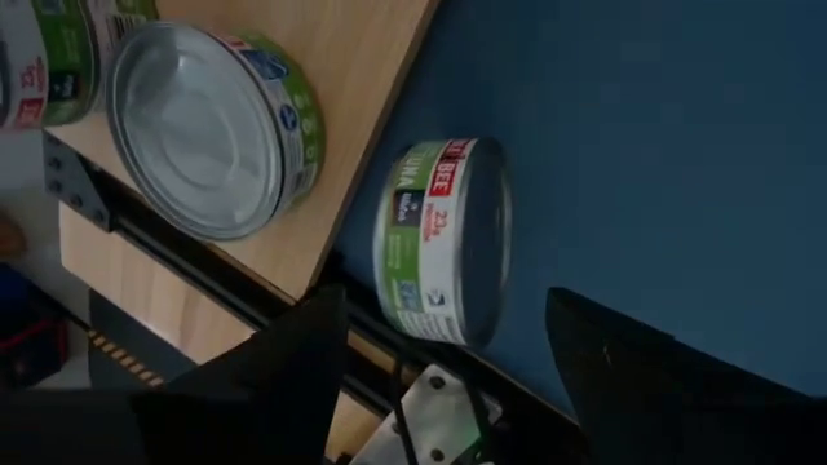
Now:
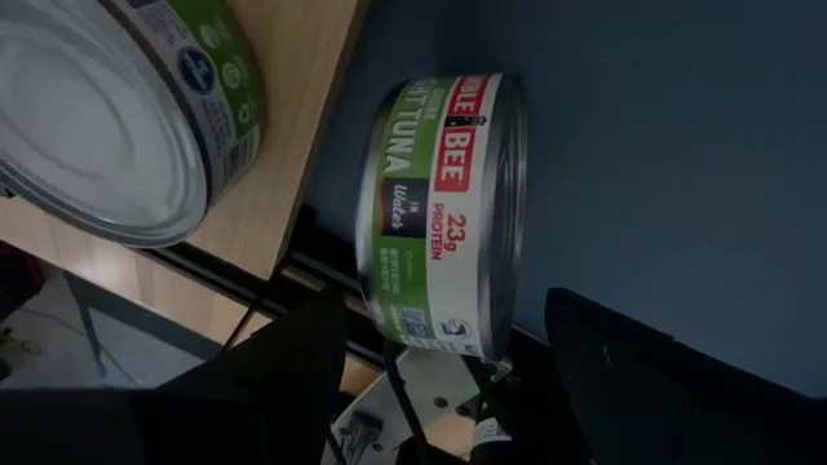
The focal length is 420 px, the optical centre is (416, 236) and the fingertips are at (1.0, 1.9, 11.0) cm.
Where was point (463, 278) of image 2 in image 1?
[443, 255]
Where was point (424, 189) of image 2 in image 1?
[422, 196]
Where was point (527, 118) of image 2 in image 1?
[509, 181]
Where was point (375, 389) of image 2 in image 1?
[375, 441]
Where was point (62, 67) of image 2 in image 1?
[205, 111]
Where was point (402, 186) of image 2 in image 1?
[408, 194]
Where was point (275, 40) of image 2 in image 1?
[336, 113]
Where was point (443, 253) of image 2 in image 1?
[431, 237]
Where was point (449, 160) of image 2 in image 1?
[439, 179]
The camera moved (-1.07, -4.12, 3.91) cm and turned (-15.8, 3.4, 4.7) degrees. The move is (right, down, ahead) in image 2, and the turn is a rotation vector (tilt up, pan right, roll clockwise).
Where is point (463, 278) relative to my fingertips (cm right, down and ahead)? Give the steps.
Same point in image 1: (443, 255)
Lens distortion: small
Without the rotation = (443, 255) rotated by (15.8, -3.4, -4.7) degrees = (415, 136)
Parallax in y = 136 - 278 = -142 px
Pixels from centre = 136 - 236 = -100 px
Depth = (focal length * move down - pixels from centre * move ahead) / parallax = (420 * (-4.12) - (-100) * 3.91) / (-142) = (-1730.4 - (-391)) / (-142) = -1339.4 / (-142) = 9.4 cm
Right of the camera = (x - centre x) * depth / focal length = (463 - 416) * 9.4 / 420 = 1.1 cm
Down from the camera = (y - centre y) * depth / focal length = (278 - 236) * 9.4 / 420 = 0.9 cm
From the fingertips = (right, down, depth) - fingertips = (1.1, 0.9, 9.4) - (1.0, 1.9, 11.0) = (0.1, -1.0, -1.6) cm
Between the fingers? maybe
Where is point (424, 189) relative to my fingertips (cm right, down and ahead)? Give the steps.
Same point in image 1: (422, 196)
Lens distortion: small
Without the rotation = (422, 196) rotated by (15.8, -3.4, -4.7) degrees = (388, 73)
Parallax in y = 73 - 189 = -116 px
Pixels from centre = 73 - 236 = -163 px
Depth = (focal length * move down - pixels from centre * move ahead) / parallax = (420 * (-4.12) - (-163) * 3.91) / (-116) = (-1730.4 - (-637.33)) / (-116) = -1093.07 / (-116) = 9.4 cm
Right of the camera = (x - centre x) * depth / focal length = (424 - 416) * 9.4 / 420 = 0.2 cm
Down from the camera = (y - centre y) * depth / focal length = (189 - 236) * 9.4 / 420 = -1.1 cm
From the fingertips = (right, down, depth) - fingertips = (0.2, -1.1, 9.4) - (1.0, 1.9, 11.0) = (-0.8, -3.0, -1.6) cm
Between the fingers? no
